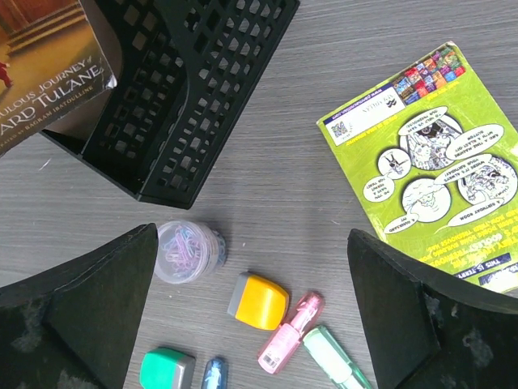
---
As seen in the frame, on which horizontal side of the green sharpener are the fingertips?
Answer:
Right
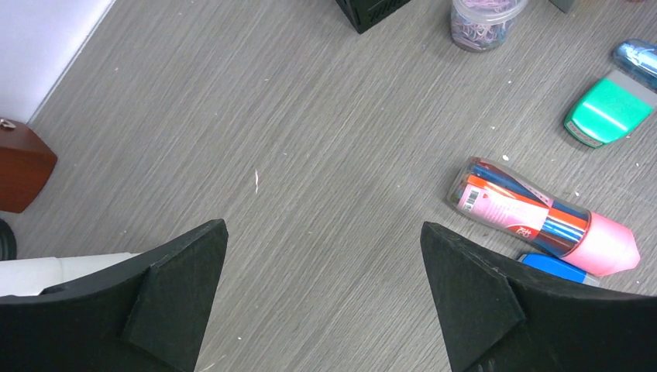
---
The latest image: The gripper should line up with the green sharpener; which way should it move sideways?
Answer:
Right
